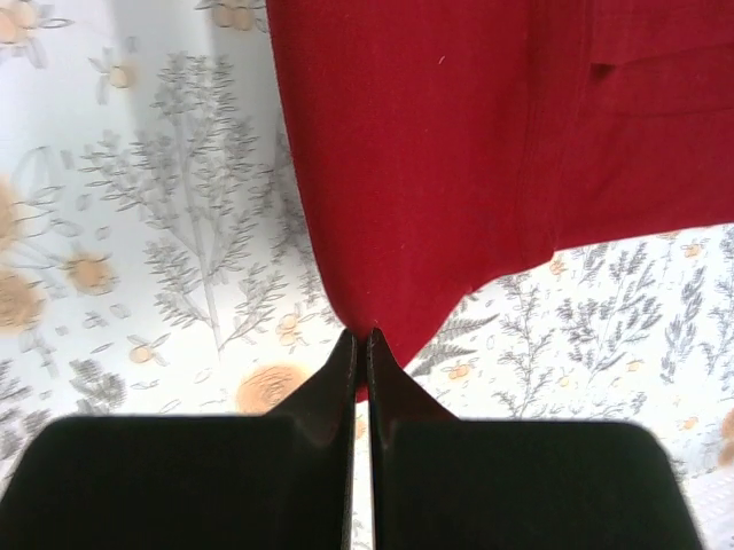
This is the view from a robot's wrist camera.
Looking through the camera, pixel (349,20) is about 19.4 cm away.
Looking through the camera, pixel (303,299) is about 25.0 cm away.
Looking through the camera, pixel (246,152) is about 21.6 cm away.
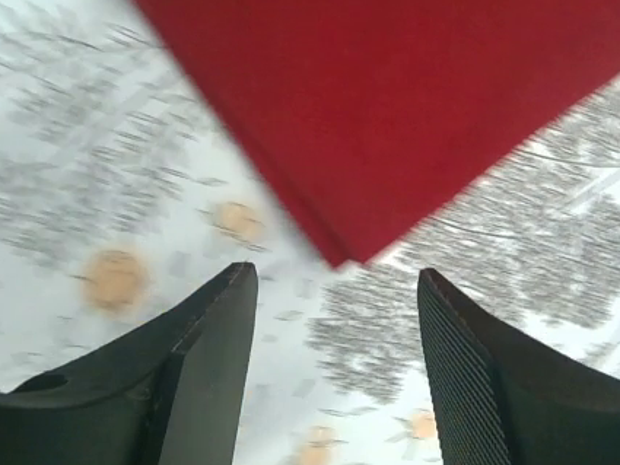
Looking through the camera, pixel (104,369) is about 8.2 cm away.
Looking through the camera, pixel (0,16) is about 16.2 cm away.
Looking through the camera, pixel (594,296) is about 22.9 cm away.
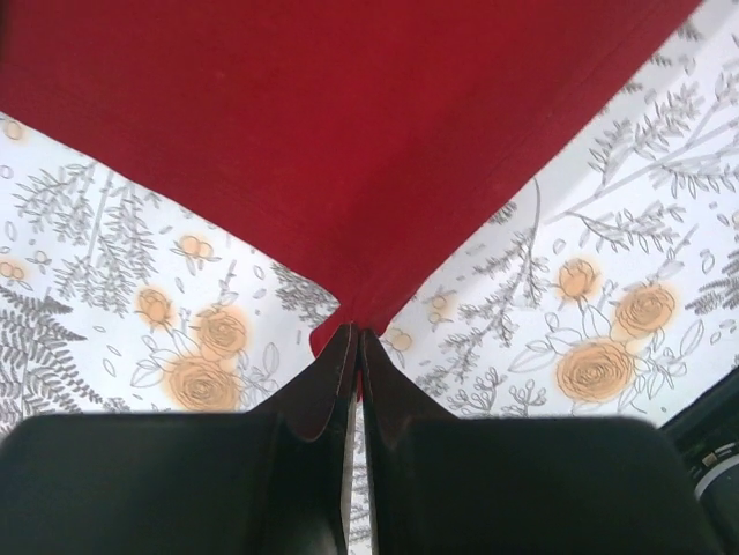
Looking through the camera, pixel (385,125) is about 19.1 cm away.
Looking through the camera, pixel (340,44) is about 18.1 cm away.
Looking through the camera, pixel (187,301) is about 24.4 cm away.
